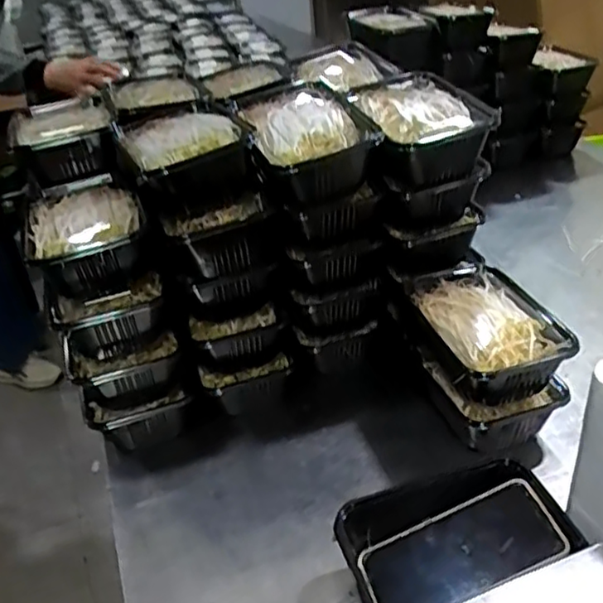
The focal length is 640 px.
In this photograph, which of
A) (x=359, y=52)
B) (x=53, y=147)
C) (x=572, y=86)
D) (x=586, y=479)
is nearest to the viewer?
(x=586, y=479)

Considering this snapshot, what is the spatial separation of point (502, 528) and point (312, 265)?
1.039 feet

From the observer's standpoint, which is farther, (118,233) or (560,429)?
(560,429)

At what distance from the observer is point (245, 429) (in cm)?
72.5

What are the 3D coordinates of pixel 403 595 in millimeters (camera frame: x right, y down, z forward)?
(84, 241, 523)

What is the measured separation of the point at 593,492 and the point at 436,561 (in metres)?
0.141

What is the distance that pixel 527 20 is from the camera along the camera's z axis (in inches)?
80.90

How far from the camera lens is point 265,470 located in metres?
0.679

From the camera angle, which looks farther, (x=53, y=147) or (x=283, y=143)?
(x=53, y=147)

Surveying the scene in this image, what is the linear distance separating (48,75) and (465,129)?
2.616ft

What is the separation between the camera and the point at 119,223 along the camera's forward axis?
60.1 cm

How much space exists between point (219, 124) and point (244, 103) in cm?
8.8

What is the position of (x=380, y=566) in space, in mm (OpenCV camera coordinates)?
(68, 229, 551)

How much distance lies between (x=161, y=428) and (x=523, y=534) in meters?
0.386

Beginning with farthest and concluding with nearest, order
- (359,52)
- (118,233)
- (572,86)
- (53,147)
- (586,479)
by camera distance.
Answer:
(572,86) > (359,52) > (53,147) > (118,233) > (586,479)

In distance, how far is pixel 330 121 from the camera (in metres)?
0.643

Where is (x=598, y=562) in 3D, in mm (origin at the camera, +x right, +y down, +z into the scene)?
(204, 179, 436)

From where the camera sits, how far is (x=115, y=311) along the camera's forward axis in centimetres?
61.3

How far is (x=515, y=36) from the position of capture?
45.19 inches

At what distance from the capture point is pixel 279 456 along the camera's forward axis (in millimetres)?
693

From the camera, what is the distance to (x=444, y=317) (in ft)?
2.179

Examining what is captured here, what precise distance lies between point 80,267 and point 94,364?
4.35 inches

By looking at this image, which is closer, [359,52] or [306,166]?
[306,166]
